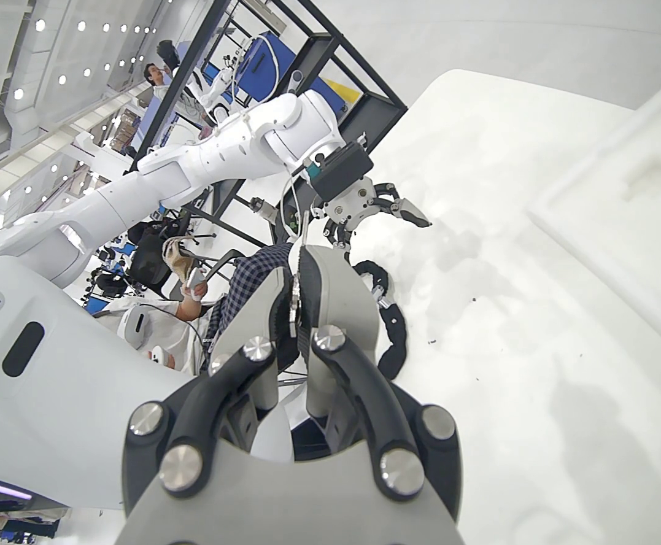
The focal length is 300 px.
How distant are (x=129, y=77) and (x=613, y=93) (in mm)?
7313

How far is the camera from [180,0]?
4.903 meters

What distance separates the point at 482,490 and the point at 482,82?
0.678 meters

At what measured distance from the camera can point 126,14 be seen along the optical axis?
461.6 cm

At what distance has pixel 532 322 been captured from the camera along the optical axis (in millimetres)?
367

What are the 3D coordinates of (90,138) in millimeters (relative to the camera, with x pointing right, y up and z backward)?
(-4331, 2426, -4724)

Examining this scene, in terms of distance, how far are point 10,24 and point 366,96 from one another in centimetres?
555.6

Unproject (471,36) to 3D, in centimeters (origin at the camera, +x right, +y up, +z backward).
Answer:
(80.9, 134.4, -162.4)

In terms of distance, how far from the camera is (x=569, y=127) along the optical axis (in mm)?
417

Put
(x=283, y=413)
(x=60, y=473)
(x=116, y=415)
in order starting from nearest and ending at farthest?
(x=60, y=473) < (x=116, y=415) < (x=283, y=413)

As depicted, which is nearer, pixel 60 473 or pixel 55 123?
pixel 60 473

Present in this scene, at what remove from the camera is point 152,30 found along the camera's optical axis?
4.996 meters

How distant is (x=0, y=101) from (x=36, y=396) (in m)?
6.649

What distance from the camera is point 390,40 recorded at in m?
2.366

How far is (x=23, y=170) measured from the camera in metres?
3.953

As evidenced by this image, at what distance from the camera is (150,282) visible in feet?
8.017

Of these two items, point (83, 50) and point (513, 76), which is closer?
point (513, 76)

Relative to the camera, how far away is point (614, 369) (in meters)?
0.297

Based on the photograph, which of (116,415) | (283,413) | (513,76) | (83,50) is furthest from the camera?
(83,50)

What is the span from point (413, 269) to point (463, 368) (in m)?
0.182

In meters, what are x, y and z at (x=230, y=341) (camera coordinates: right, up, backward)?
(-0.031, -0.021, -0.089)

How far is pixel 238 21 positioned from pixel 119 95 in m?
3.253

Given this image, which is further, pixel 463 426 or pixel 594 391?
pixel 463 426
